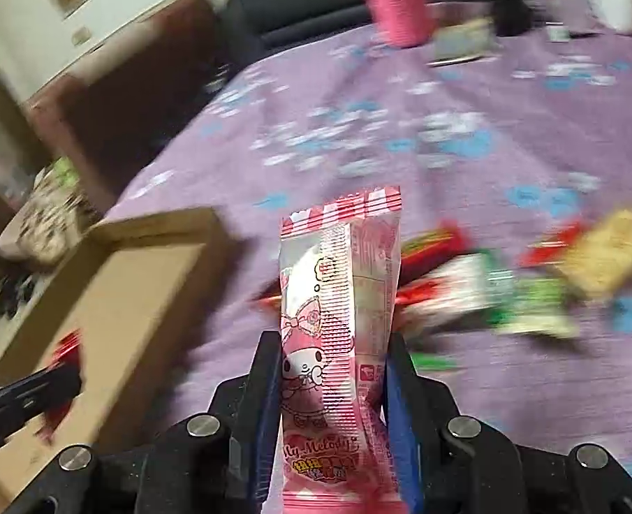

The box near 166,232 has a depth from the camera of 15.6in.
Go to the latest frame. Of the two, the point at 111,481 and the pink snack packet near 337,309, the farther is the pink snack packet near 337,309.
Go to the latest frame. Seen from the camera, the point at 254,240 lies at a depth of 14.2in.
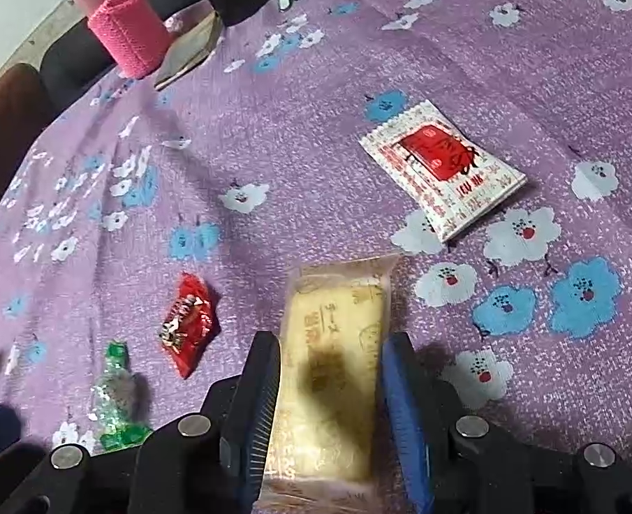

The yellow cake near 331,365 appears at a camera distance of 5.2in.
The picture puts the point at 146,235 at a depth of 9.8in.
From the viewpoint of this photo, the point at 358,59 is 9.5in away.
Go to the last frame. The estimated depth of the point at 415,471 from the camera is 3.0in.
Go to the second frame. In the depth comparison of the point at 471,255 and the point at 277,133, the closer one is the point at 471,255.
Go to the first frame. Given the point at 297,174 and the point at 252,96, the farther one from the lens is the point at 252,96.
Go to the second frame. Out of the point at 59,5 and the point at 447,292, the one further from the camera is the point at 59,5.
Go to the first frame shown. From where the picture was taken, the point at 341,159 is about 15.0in away.
